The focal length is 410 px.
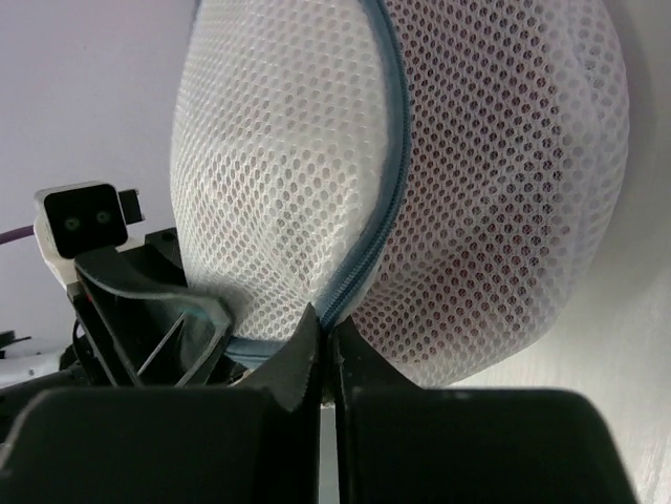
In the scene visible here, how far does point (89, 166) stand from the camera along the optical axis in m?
0.672

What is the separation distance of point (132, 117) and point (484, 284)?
700 millimetres

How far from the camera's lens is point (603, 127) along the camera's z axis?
121 millimetres

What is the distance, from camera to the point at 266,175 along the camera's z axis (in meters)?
0.139

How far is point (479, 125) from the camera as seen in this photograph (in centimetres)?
14.0

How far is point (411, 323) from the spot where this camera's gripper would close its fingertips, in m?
0.031

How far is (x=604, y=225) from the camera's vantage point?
130mm

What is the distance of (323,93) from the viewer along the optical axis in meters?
0.131

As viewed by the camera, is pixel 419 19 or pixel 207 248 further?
pixel 207 248

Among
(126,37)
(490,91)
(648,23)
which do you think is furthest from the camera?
(126,37)

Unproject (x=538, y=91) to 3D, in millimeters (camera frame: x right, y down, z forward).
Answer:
(65, -51, 129)

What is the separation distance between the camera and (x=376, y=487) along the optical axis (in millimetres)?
30

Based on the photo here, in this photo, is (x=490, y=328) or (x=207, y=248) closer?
(x=490, y=328)

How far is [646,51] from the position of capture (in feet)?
0.374

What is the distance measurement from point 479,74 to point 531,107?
0.85 inches

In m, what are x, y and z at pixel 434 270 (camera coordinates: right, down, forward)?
(0.037, 0.006, 0.148)

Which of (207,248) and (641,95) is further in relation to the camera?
(207,248)

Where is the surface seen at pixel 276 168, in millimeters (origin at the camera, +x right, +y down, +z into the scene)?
(-19, -28, 137)

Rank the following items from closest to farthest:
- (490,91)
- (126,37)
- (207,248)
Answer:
1. (490,91)
2. (207,248)
3. (126,37)

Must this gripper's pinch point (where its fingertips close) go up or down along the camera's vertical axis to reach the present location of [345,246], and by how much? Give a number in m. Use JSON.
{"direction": "up", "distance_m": 0.023}

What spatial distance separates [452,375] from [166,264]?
160 millimetres

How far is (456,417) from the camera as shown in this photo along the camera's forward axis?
32 mm

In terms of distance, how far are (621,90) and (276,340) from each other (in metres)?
0.140

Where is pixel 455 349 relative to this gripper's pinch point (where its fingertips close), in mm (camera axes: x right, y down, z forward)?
(47, 14, 0)

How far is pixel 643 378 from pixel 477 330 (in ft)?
0.178

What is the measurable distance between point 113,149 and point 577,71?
0.720 m

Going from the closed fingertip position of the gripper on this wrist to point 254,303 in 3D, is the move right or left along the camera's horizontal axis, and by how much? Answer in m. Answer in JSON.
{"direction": "left", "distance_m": 0.029}
